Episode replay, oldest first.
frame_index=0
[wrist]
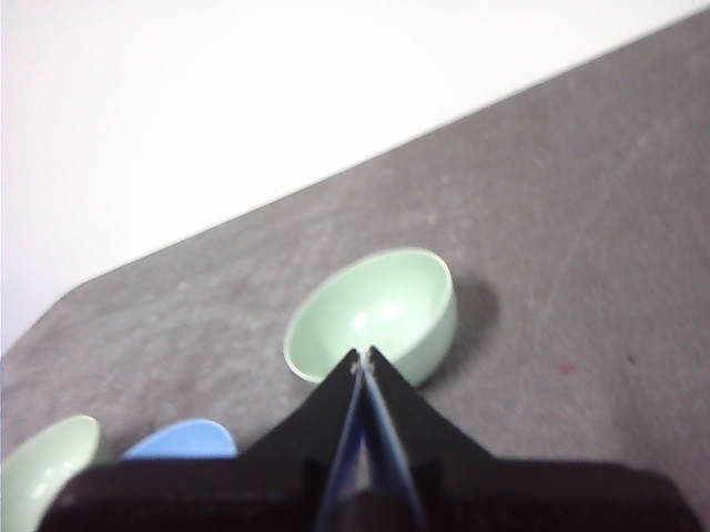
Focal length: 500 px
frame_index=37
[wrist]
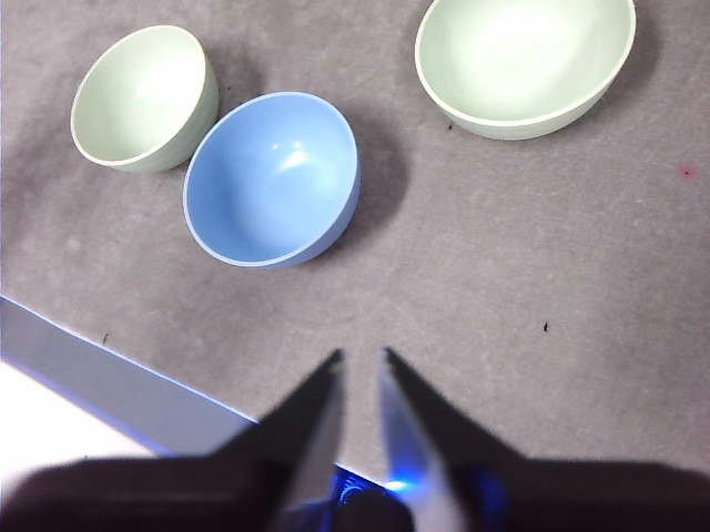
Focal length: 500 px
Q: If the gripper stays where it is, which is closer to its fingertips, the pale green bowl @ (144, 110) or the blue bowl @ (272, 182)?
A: the blue bowl
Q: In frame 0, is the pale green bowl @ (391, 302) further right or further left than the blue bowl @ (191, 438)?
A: right
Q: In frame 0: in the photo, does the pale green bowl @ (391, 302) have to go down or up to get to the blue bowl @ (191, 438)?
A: down
